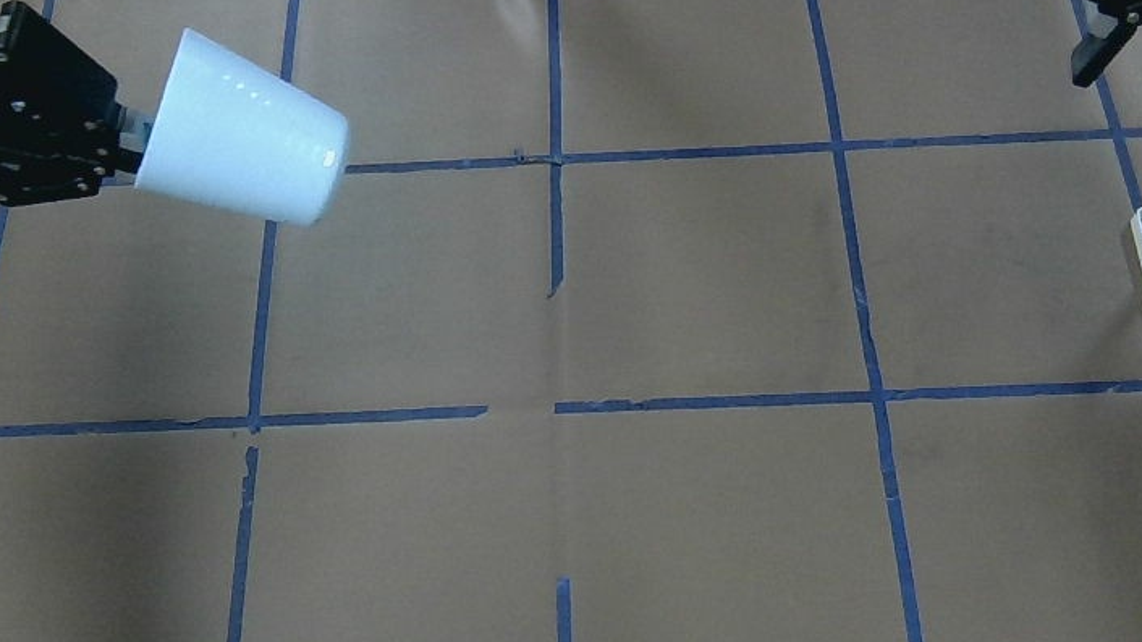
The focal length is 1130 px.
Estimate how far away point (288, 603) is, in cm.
83.1
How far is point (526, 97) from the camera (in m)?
1.01
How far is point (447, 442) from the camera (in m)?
0.88
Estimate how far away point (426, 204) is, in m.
0.97
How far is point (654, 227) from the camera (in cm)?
94.7
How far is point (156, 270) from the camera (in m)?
0.96
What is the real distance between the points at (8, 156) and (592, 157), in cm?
55.0
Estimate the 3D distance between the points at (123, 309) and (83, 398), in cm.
8.5
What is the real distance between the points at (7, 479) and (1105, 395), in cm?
85.0
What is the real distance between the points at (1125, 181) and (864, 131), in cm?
21.6
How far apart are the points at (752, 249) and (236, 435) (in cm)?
44.5
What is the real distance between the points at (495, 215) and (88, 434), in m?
0.38
